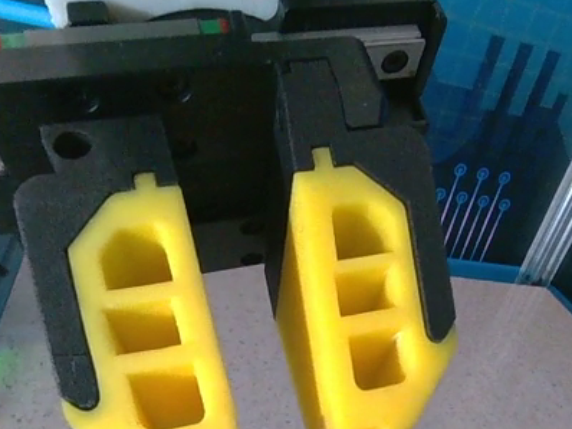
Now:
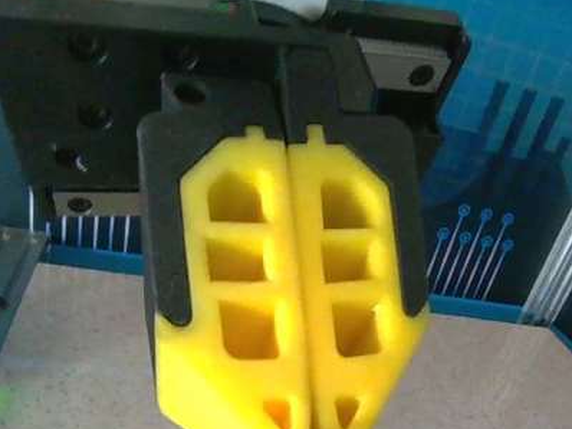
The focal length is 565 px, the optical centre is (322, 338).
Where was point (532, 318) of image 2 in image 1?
[529, 278]
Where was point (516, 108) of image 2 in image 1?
[512, 64]
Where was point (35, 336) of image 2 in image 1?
[35, 302]
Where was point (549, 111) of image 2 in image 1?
[546, 65]
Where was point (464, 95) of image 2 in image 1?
[459, 51]
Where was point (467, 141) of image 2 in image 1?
[462, 99]
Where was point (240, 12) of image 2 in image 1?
moved
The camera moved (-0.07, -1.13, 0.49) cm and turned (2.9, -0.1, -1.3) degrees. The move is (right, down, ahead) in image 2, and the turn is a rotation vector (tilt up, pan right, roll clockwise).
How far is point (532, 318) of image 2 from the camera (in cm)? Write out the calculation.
Same point in image 1: (529, 278)
Lens distortion: small
Corrected for the turn = (529, 278) rotated by (-2.9, 0.1, 1.3) degrees = (530, 311)
Disparity in y = 311 - 318 = -7 px, too small to triangulate
Depth ≈ 91.3 cm
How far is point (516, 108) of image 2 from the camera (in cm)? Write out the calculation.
Same point in image 1: (512, 64)
Lens distortion: small
Corrected for the turn = (512, 64) rotated by (-2.9, 0.1, 1.3) degrees = (515, 103)
Disparity in y = 103 - 108 = -5 px, too small to triangulate
Depth ≈ 73.3 cm
